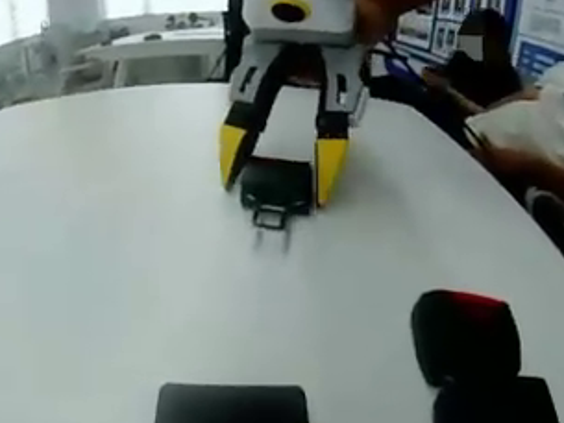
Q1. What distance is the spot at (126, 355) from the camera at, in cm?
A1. Roughly 15.2 cm.

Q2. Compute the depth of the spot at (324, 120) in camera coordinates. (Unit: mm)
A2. It's 280 mm away.

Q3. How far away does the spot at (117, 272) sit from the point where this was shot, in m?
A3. It's roughly 0.200 m from the lens.

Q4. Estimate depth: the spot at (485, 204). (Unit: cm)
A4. The spot at (485, 204) sits about 34.5 cm away.

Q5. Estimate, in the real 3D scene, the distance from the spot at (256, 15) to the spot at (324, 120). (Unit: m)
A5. Close to 0.092 m.

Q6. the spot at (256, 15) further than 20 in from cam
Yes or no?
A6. No.

